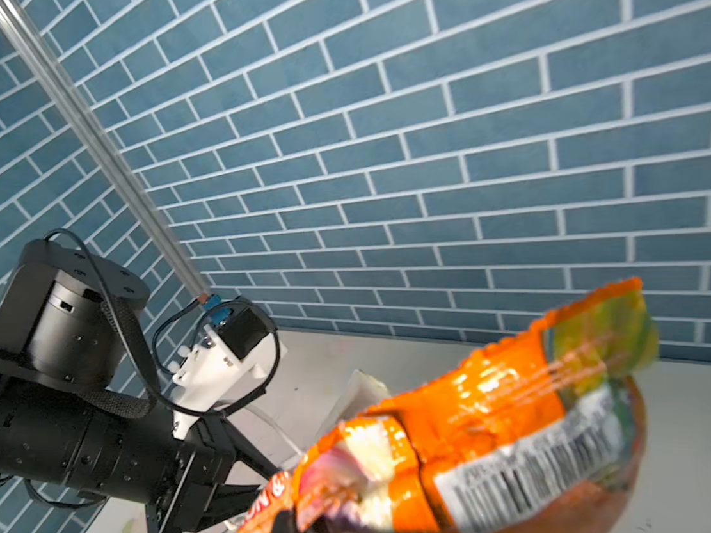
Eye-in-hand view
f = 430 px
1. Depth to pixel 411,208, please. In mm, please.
Its depth is about 609 mm.
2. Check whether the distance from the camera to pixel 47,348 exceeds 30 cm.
No
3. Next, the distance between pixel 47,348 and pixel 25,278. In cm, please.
About 3.6 cm.
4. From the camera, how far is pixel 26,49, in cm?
Looks like 63.2 cm.
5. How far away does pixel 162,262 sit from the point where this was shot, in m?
Pixel 162,262 sits about 0.868 m away.
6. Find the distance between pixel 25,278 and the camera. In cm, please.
It's 19.7 cm away.
